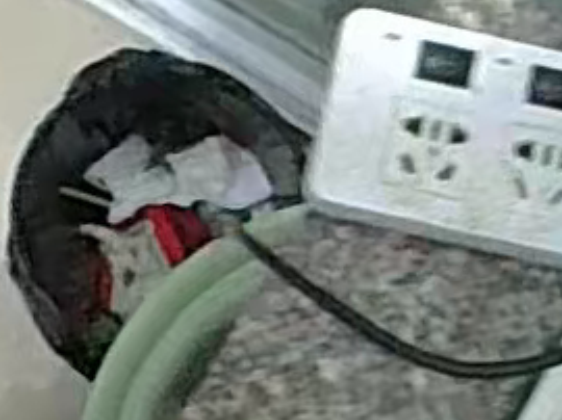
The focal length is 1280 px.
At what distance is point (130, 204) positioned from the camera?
1.175 metres

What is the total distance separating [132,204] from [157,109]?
0.410ft

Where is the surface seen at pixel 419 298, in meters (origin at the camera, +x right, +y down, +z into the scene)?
(0.054, 0.034, 0.495)

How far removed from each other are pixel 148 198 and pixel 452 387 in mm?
714

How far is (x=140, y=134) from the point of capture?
3.832 ft

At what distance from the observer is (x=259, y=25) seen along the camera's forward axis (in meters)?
1.248

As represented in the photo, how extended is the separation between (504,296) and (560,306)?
0.87 inches

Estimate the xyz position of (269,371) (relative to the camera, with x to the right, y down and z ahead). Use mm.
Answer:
(-4, 62, 492)

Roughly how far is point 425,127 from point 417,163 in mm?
13

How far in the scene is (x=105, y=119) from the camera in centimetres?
107.5

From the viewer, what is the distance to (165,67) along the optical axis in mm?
1059

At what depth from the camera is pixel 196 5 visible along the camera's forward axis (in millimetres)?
1257

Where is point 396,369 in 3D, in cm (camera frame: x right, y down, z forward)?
(4.4, 6.1, 49.1)

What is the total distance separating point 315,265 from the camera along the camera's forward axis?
1.631ft

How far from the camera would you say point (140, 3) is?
126.2 centimetres

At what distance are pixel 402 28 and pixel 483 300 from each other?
0.364 ft

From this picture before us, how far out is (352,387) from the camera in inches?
19.33

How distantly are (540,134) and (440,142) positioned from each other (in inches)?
1.45
